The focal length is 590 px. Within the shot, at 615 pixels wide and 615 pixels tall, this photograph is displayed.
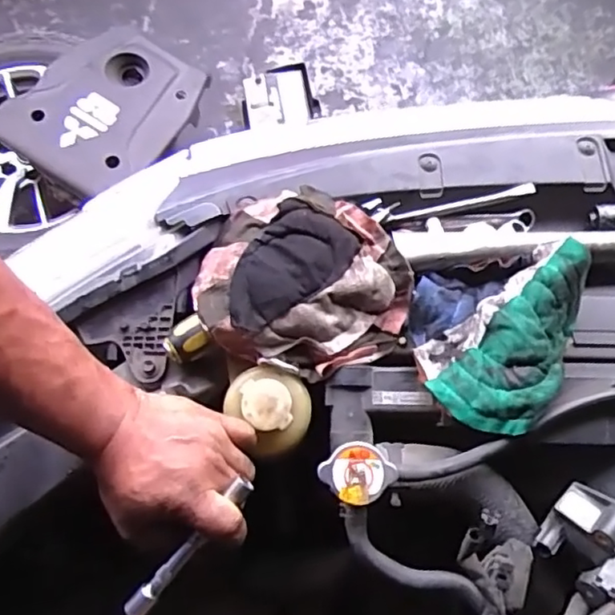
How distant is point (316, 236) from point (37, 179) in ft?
4.024

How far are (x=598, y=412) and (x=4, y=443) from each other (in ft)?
1.545

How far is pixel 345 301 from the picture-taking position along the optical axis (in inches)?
19.87

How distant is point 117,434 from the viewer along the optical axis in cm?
42.3

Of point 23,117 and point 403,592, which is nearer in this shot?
point 403,592

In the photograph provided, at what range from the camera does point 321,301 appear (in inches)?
19.67

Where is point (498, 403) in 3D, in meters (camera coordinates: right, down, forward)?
(0.147, 0.074, 0.458)

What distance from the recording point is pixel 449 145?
0.592 metres

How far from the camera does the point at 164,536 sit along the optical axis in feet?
1.403

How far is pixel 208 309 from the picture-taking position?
0.493m

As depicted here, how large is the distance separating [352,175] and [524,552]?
1.166 ft

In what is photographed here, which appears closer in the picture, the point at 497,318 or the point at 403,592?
the point at 497,318

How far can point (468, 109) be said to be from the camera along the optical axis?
689mm

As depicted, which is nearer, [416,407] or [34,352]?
[34,352]

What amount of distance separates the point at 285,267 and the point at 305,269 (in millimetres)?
18

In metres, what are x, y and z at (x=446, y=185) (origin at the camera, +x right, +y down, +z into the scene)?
(0.135, -0.119, 0.572)

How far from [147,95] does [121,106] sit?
0.247ft

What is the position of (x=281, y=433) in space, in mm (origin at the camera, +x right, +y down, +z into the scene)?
(-20, 100, 473)

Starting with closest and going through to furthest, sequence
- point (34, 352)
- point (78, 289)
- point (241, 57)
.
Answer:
point (34, 352) → point (78, 289) → point (241, 57)

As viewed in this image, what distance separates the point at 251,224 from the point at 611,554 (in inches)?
15.21

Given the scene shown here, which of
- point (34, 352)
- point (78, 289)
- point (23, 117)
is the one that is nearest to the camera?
point (34, 352)

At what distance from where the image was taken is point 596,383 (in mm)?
480

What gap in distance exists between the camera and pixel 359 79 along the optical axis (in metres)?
1.898
